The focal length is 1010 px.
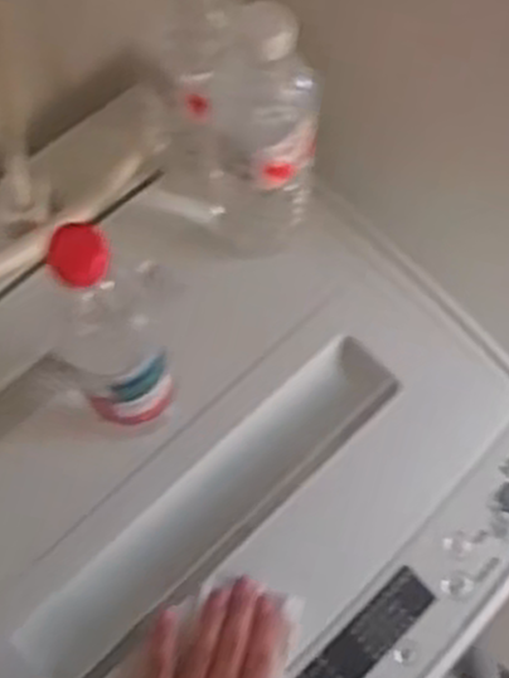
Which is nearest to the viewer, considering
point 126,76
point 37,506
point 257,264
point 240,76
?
point 240,76

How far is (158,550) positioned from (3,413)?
0.16 m

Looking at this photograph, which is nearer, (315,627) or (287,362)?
(315,627)

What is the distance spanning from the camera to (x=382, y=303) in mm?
780

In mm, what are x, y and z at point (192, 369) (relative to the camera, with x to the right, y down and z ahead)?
(-45, 23, 744)

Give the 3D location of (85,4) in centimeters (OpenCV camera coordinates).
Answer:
(-13.1, -26.2, 81.5)

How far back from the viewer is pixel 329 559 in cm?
69.8

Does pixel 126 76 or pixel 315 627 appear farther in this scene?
pixel 126 76

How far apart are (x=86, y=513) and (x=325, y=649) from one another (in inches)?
7.53

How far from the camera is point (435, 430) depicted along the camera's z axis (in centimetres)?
74.1

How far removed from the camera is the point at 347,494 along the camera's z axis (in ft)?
2.34

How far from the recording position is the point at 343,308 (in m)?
0.78

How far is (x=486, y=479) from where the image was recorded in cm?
73.9

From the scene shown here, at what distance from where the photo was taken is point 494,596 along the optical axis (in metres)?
0.72

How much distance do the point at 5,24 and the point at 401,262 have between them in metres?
0.34

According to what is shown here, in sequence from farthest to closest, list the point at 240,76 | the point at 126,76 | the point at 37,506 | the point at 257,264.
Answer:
the point at 126,76 > the point at 257,264 > the point at 37,506 > the point at 240,76

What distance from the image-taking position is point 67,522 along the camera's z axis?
709mm

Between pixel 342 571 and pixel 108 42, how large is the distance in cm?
46.7

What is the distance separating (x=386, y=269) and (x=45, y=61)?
0.31 metres

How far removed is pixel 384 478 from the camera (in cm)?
72.2

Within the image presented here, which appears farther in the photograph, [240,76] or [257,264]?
[257,264]

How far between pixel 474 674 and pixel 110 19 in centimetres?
112.4

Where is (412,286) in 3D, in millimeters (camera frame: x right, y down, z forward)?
(124, -41, 787)
